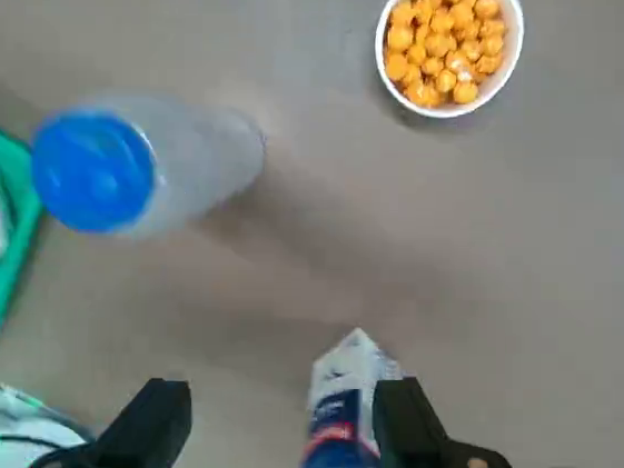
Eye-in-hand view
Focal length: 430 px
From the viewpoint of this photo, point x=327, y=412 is 14.4 inches away.
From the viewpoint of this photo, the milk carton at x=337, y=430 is 13.2 inches away.
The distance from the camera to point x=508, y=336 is 18.9 inches.
